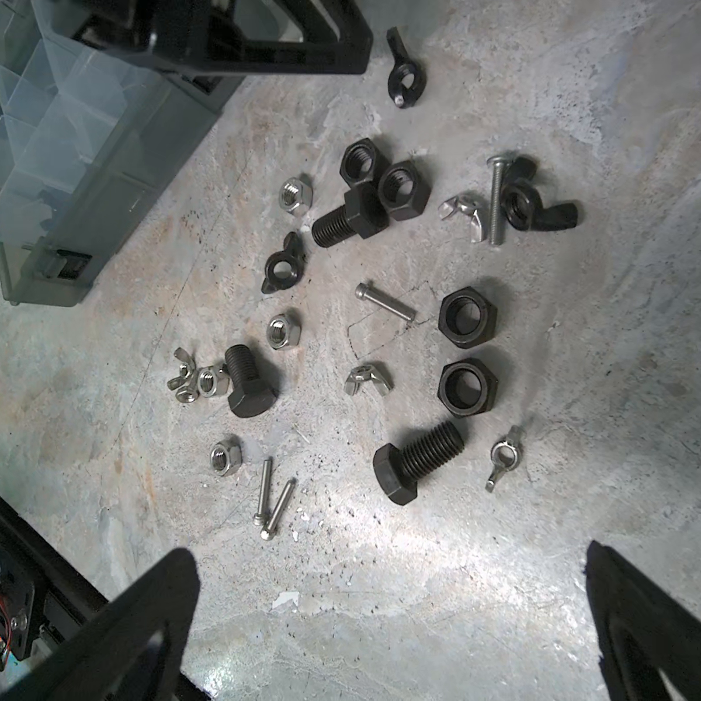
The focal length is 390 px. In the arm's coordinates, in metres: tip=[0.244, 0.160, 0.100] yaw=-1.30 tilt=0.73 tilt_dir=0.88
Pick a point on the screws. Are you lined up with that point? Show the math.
Screws: pixel (416, 465)
Going straight down, the gripper lands at: (478, 489)
Gap right in the image ≈ -0.024 m
Gap up in the image ≈ 0.011 m
Image right, in the arm's axes = (cos(yaw), sin(yaw)) = (cos(-1.30), sin(-1.30)) = (0.267, -0.964)
Image up, in the arm's axes = (-sin(yaw), cos(yaw)) = (0.964, 0.267)
Move = gap right × image right + gap up × image up = -0.024 × (0.267, -0.964) + 0.011 × (0.964, 0.267) = (0.004, 0.026) m
New position = tip + move = (0.244, 0.160) + (0.004, 0.026) = (0.248, 0.186) m
Length of the move = √(0.004² + 0.026²) = 0.026 m
Lined up (within 0.02 m)? 0.026 ≥ 0.02, so no
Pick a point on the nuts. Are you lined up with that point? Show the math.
Nuts: pixel (466, 316)
Going straight down, the gripper lands at: (478, 489)
Gap right in the image ≈ -0.003 m
Gap up in the image ≈ 0.076 m
Image right, in the arm's axes = (cos(yaw), sin(yaw)) = (cos(-1.30), sin(-1.30)) = (0.267, -0.964)
Image up, in the arm's axes = (-sin(yaw), cos(yaw)) = (0.964, 0.267)
Move = gap right × image right + gap up × image up = -0.003 × (0.267, -0.964) + 0.076 × (0.964, 0.267) = (0.072, 0.023) m
New position = tip + move = (0.244, 0.160) + (0.072, 0.023) = (0.316, 0.183) m
Length of the move = √(0.072² + 0.023²) = 0.076 m
Lined up (within 0.02 m)? 0.076 ≥ 0.02, so no
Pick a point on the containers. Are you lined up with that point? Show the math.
Containers: pixel (54, 159)
Going straight down, the gripper lands at: (478, 489)
Gap right in the image ≈ -0.316 m
Gap up in the image ≈ 0.209 m
Image right, in the arm's axes = (cos(yaw), sin(yaw)) = (cos(-1.30), sin(-1.30)) = (0.267, -0.964)
Image up, in the arm's axes = (-sin(yaw), cos(yaw)) = (0.964, 0.267)
Move = gap right × image right + gap up × image up = -0.316 × (0.267, -0.964) + 0.209 × (0.964, 0.267) = (0.117, 0.360) m
New position = tip + move = (0.244, 0.160) + (0.117, 0.360) = (0.361, 0.520) m
Length of the move = √(0.117² + 0.360²) = 0.379 m
Lined up (within 0.02 m)? 0.379 ≥ 0.02, so no
